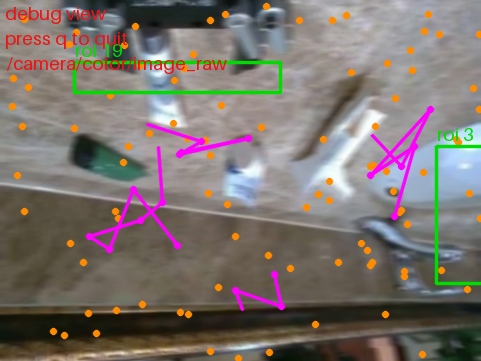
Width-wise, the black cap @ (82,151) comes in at 2.7 cm.
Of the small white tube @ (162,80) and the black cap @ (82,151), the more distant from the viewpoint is the black cap.
